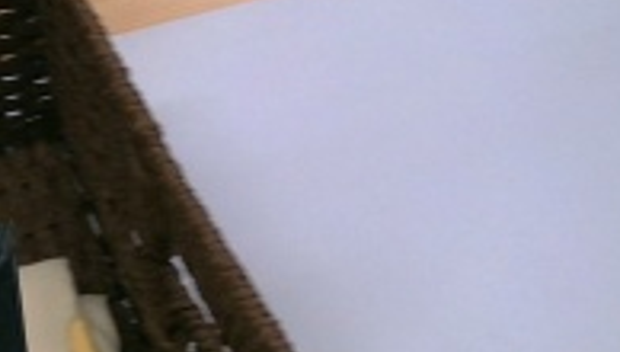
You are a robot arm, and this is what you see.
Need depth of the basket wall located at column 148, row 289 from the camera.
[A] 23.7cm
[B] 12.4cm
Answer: A
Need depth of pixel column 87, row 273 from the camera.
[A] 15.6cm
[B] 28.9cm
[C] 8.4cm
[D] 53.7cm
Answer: B
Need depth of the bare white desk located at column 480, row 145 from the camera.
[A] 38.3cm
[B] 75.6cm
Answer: A
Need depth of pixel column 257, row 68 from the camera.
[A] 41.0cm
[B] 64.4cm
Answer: A
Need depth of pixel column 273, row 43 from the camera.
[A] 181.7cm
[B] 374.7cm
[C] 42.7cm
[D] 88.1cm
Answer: C
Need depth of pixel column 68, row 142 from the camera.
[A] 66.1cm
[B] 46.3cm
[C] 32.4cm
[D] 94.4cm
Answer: C
